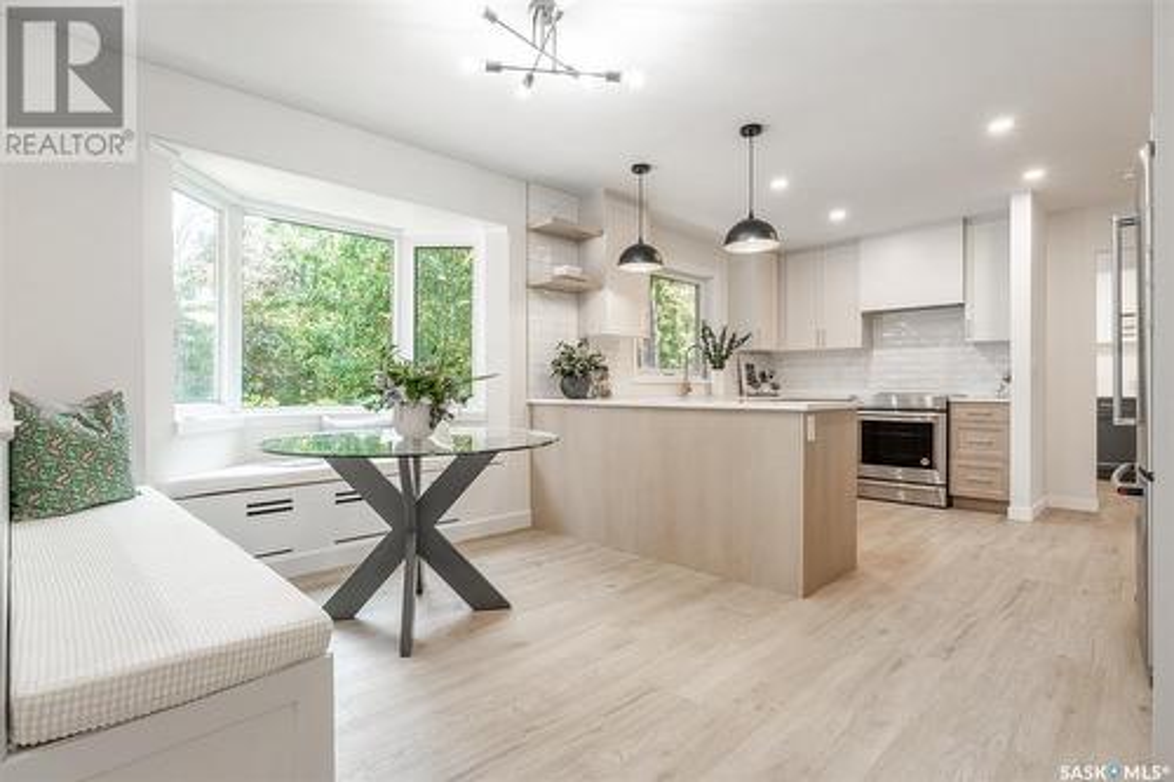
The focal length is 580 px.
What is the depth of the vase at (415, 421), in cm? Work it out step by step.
Opposite edges: (392, 421), (433, 421)
True size ≈ 18.5 cm
Size in pixels = 433 − 392 = 41 px
Depth = focal length × true size / size in pixels = 580 × 18.5 / 41 = 261.7 cm
